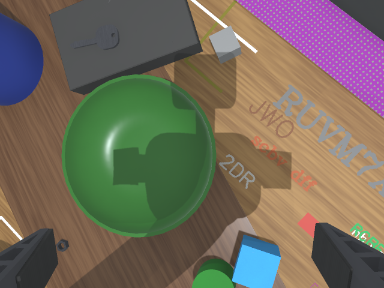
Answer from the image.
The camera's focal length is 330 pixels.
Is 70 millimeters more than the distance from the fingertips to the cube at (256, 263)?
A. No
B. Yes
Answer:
A
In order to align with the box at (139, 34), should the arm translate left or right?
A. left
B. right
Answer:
A
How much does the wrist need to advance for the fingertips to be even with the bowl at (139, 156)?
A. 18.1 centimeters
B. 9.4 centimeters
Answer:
A
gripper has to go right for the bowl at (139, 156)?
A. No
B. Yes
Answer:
A
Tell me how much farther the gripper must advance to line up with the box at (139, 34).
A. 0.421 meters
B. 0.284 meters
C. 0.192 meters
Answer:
C
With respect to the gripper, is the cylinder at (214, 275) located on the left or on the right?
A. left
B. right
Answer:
B
